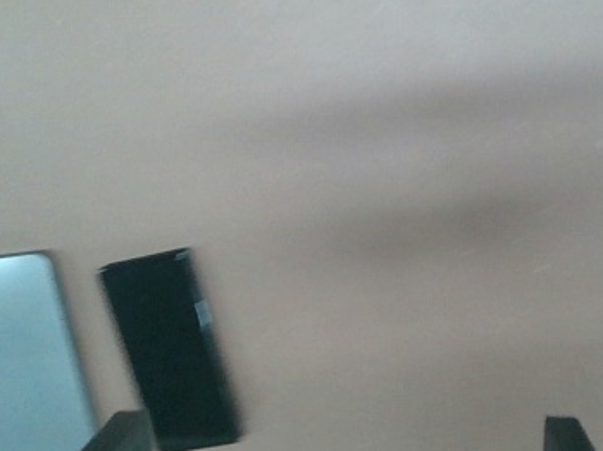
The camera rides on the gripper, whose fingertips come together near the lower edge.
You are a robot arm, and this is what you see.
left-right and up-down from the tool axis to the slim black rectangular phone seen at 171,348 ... 15.9 cm to the left, then 10.1 cm down
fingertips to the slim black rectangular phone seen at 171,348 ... 38.4 cm
